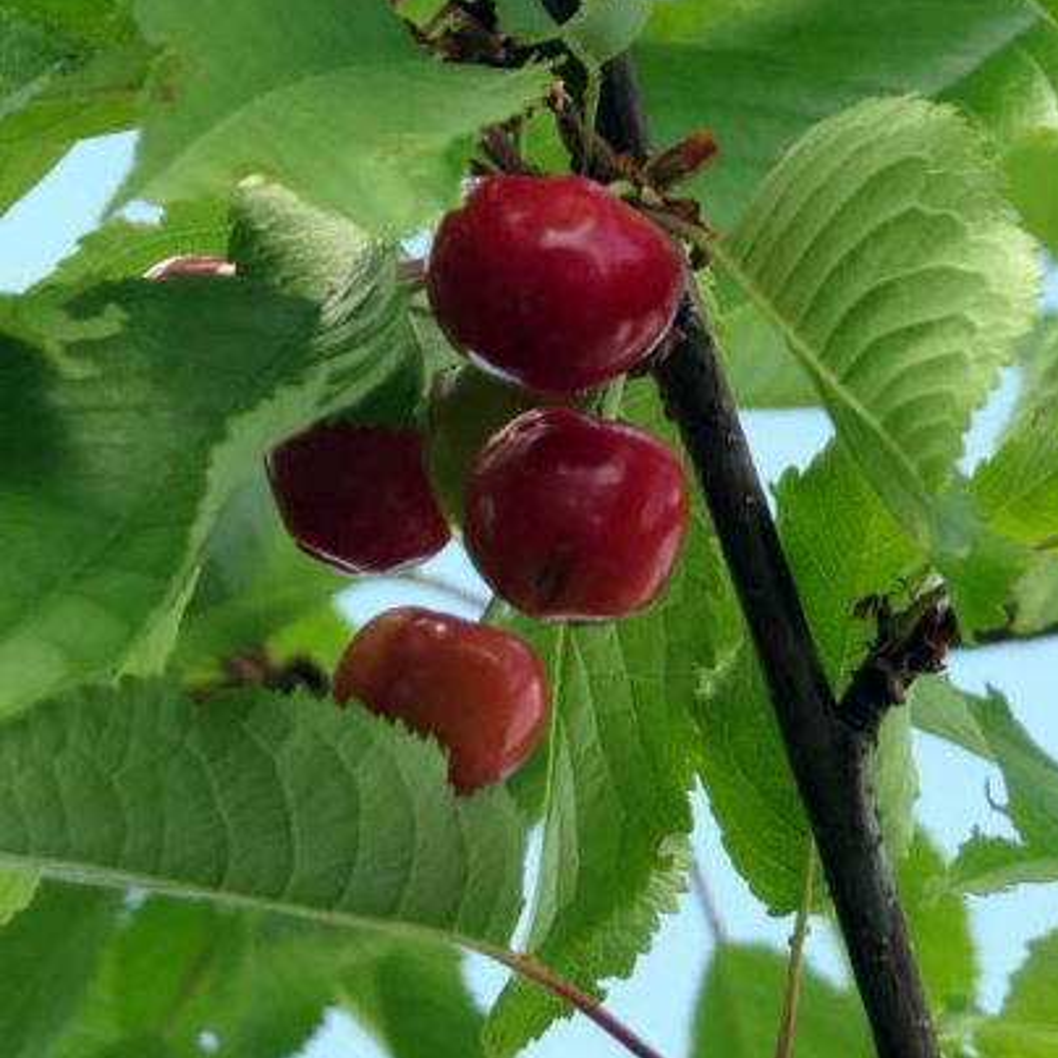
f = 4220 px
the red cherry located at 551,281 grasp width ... 1.9 cm
